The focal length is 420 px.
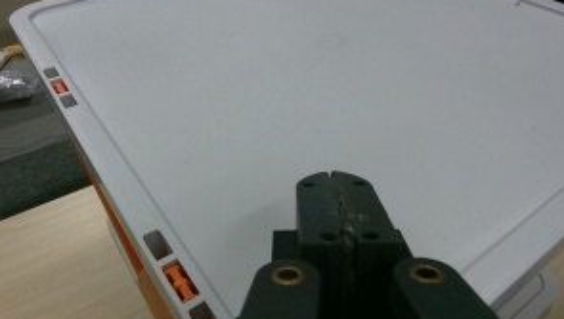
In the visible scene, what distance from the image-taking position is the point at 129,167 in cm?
13.1

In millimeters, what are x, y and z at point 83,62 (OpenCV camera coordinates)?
(-87, -43, 185)

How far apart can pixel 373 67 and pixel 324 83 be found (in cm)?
2.5

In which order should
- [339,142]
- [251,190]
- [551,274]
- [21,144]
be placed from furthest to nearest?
1. [21,144]
2. [551,274]
3. [339,142]
4. [251,190]

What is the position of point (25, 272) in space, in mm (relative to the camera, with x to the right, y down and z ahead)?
(-188, 83, 304)

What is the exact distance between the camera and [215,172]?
11.7cm

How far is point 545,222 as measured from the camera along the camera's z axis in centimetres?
10.8

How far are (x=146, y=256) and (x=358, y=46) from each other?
0.442 ft

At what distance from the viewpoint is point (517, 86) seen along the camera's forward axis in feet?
0.536

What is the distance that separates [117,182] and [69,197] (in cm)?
27.9

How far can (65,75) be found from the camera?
17.4cm

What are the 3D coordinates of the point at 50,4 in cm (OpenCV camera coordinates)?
(-12.7, -8.5, 23.4)

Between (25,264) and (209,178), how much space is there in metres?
0.266

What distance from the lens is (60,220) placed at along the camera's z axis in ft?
1.117

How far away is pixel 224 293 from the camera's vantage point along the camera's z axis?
8.3 centimetres

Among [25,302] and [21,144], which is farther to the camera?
[21,144]

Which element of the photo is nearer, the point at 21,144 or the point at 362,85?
the point at 362,85

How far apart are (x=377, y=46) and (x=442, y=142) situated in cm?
6.9

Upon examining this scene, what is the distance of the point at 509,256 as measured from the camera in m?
0.085

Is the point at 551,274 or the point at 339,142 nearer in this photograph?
the point at 339,142

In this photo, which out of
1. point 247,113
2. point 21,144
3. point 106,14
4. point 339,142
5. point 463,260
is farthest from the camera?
point 21,144

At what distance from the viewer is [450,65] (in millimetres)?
176

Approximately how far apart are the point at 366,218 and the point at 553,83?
0.132m
